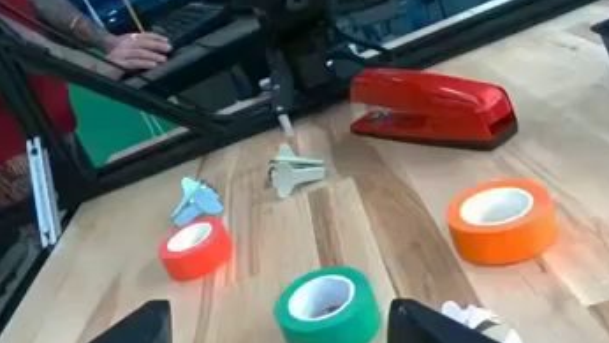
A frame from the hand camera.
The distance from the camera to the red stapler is 49.7 centimetres.
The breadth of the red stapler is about 6.0 centimetres.
